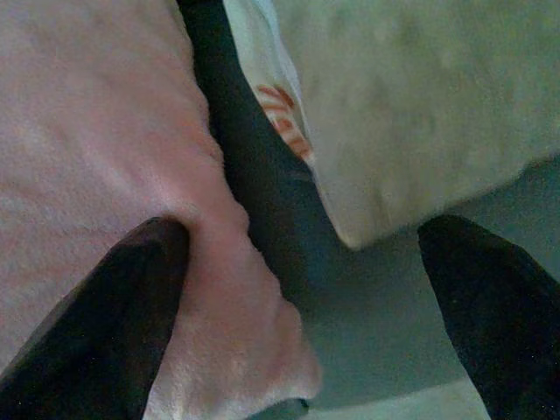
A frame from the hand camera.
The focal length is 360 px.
the point at (122,241) observed depth (cm) = 7.9
the pink pillow seen at (96,174) range from camera (cm) = 9.3
the point at (187,317) camera distance (cm) = 9.6
